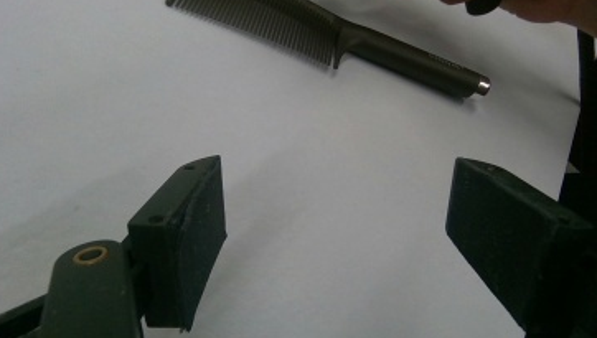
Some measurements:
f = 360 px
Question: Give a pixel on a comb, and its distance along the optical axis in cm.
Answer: (x=322, y=32), 23.3cm

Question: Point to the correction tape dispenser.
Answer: I can't see the correction tape dispenser here.

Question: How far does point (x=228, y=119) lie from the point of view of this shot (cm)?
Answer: 17.8cm

